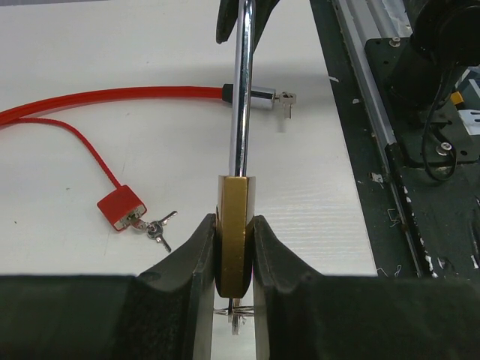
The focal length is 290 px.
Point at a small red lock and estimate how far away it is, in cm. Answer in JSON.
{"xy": [122, 208], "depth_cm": 26.5}
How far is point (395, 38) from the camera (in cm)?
37.3
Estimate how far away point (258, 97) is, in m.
0.33
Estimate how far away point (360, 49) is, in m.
0.39
